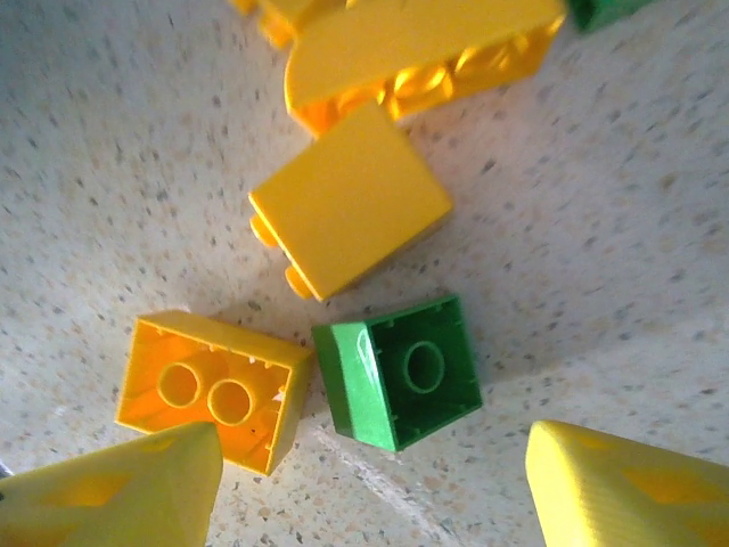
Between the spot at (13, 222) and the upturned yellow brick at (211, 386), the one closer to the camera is the upturned yellow brick at (211, 386).
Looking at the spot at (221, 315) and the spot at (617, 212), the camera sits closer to the spot at (617, 212).
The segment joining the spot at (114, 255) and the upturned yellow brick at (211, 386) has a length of six centimetres.
